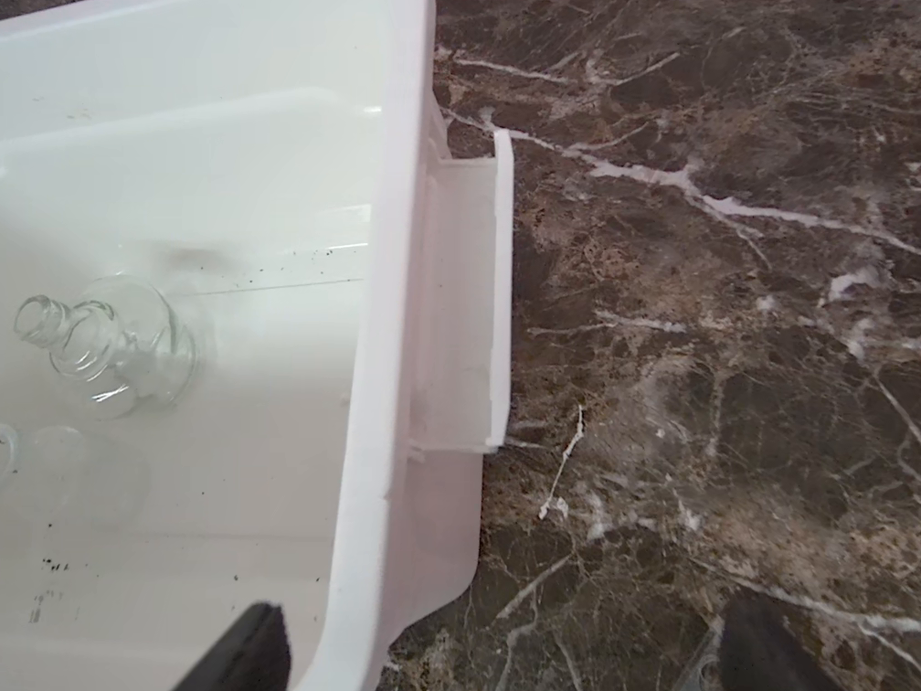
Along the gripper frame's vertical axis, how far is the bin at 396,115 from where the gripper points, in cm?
Up: 4.8 centimetres.
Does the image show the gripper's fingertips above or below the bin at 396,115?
Below.
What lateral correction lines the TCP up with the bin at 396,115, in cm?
Left: 2.8 centimetres.
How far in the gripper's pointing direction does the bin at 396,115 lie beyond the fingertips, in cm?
12.5 centimetres.
